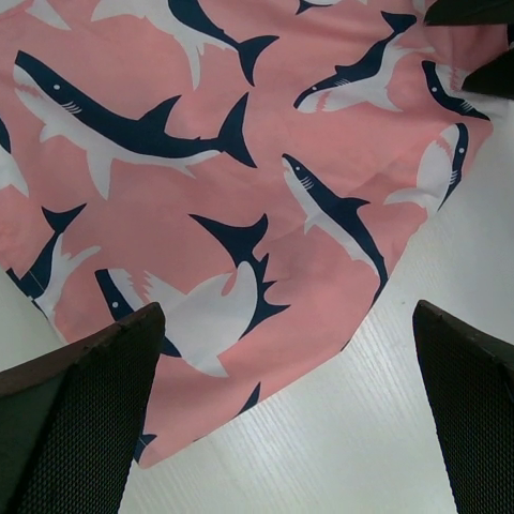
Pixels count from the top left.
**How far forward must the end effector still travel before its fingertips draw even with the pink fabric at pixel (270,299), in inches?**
Approximately 2.7 inches.

